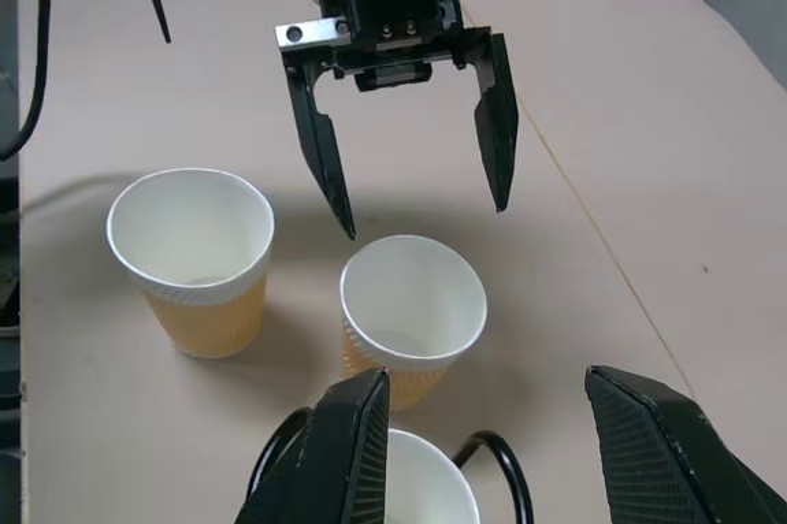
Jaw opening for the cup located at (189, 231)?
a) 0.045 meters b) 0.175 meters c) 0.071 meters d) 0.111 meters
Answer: c
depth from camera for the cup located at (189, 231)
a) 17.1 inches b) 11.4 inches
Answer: b
